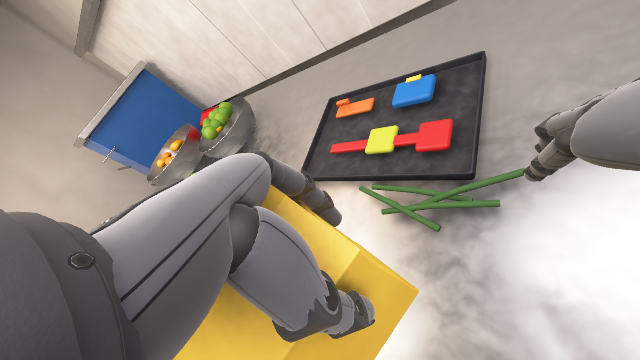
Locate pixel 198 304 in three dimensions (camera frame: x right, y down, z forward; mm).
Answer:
(-31, 31, 61)

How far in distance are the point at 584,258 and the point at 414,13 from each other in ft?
4.258

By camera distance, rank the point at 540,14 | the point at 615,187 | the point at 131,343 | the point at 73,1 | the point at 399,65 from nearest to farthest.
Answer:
the point at 131,343
the point at 615,187
the point at 540,14
the point at 399,65
the point at 73,1

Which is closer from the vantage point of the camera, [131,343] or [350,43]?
[131,343]

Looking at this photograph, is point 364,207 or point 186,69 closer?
point 364,207

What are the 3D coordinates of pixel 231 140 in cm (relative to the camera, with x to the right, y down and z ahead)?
(-52.5, -23.4, 144.4)

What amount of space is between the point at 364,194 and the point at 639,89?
0.642 meters

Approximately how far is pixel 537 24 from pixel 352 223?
774mm

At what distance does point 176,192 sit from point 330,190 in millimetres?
798

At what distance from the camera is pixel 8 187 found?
2320 millimetres

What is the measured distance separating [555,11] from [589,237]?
2.124 feet

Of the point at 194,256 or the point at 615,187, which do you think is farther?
the point at 615,187

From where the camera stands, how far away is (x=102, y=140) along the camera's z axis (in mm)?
1905

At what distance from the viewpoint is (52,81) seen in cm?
253.6

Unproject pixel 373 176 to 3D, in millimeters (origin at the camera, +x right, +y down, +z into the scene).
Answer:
(163, -11, 740)

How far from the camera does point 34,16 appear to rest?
2338mm

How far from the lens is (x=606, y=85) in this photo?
51.9 centimetres

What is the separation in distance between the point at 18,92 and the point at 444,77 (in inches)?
146.91

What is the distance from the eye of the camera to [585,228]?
0.433m

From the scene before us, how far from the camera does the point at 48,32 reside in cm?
251.0

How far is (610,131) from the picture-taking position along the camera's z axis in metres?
0.132

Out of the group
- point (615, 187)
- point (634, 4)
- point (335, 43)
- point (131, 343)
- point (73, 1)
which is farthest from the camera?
point (73, 1)

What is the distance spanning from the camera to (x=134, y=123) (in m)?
2.056
